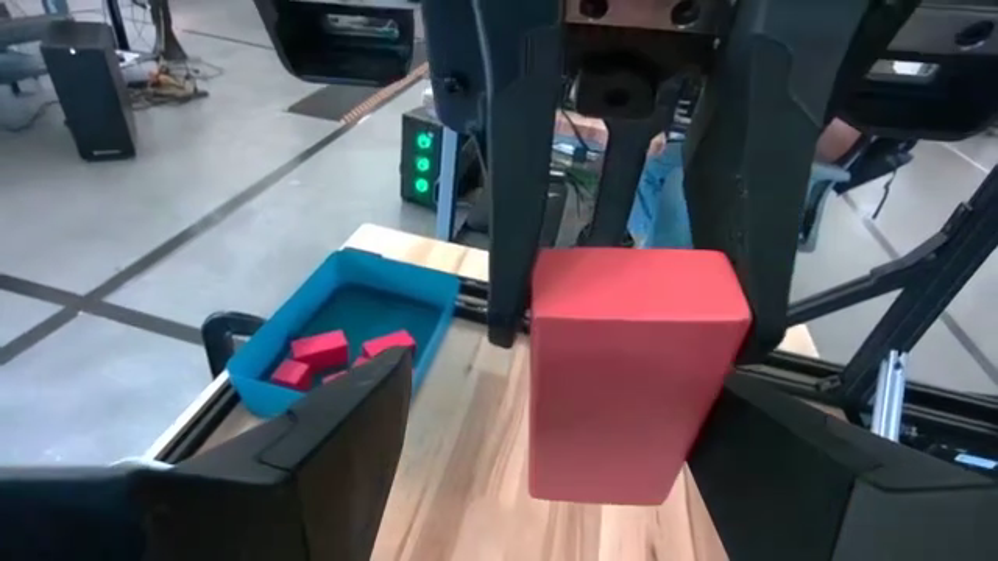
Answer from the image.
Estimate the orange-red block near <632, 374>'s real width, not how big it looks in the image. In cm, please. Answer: 3.2 cm.
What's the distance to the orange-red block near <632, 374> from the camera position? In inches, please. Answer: 3.3 in.
